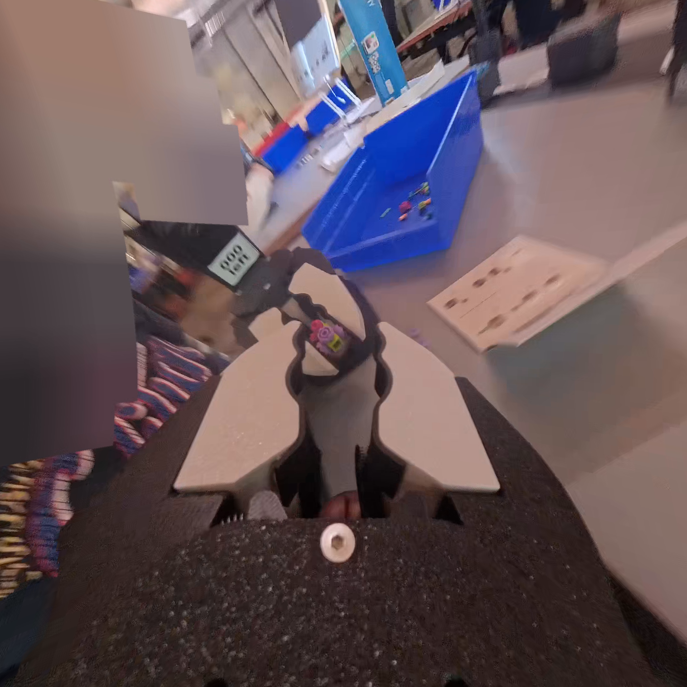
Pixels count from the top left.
Hey, which is nearer the camera, the spot at [291, 276] or the spot at [434, 189]?
A) the spot at [434, 189]
B) the spot at [291, 276]
B)
Where along the depth axis is the spot at [352, 188], counting from the camera?
A) 25.3 cm
B) 12.3 cm
C) 6.0 cm
D) 52.2 cm
D)
Where along the depth axis is the spot at [307, 499], counting from the camera?
A) 27.4 cm
B) 14.6 cm
C) 51.4 cm
D) 96.4 cm
A)
the camera and the spot at [418, 288] more than 90 cm apart?
A) Yes
B) No
B)
